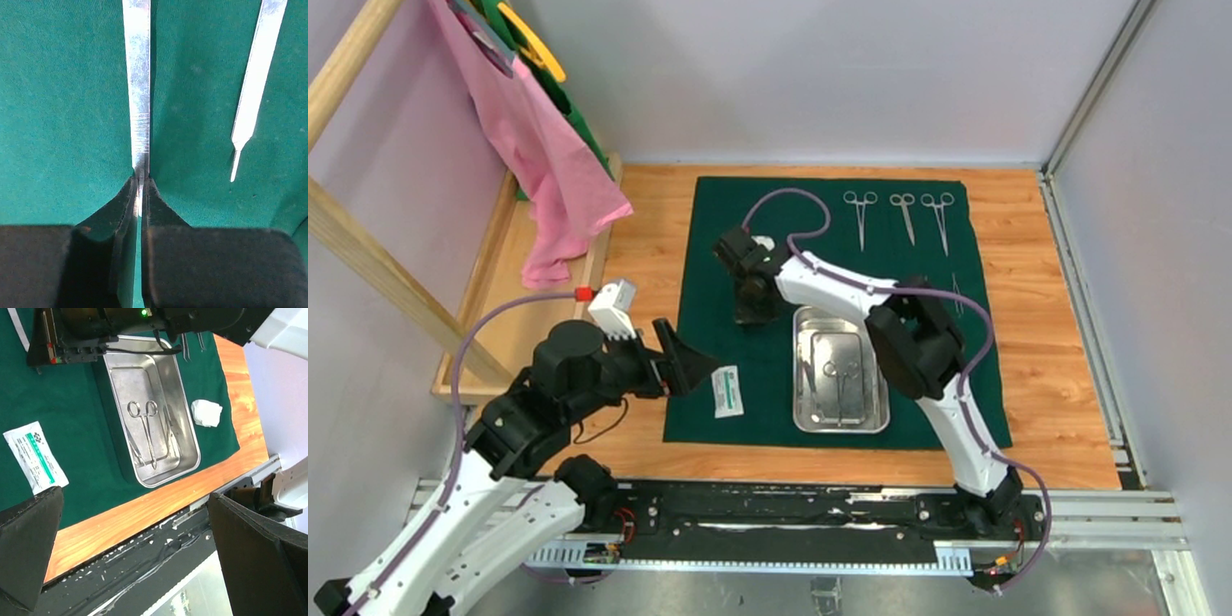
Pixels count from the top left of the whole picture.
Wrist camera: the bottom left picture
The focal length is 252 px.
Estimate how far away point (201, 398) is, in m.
0.556
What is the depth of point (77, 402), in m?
0.370
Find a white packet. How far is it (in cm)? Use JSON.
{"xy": [36, 457], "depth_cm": 32.2}
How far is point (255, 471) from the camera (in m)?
0.686
